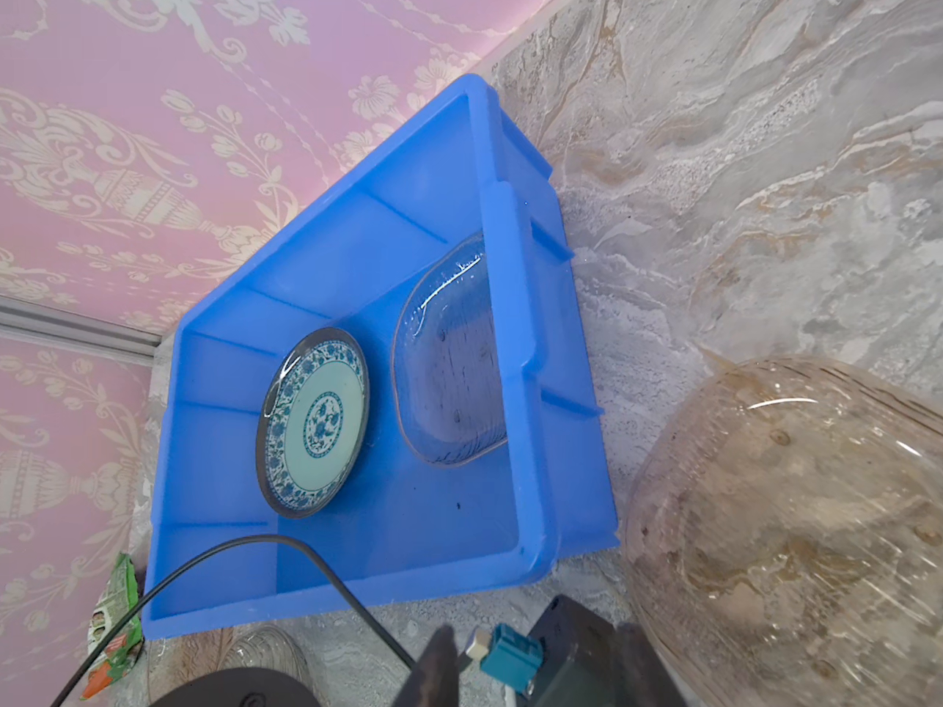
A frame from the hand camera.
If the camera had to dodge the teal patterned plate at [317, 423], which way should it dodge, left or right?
right
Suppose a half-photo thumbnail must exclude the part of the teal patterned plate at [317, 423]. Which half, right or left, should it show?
right
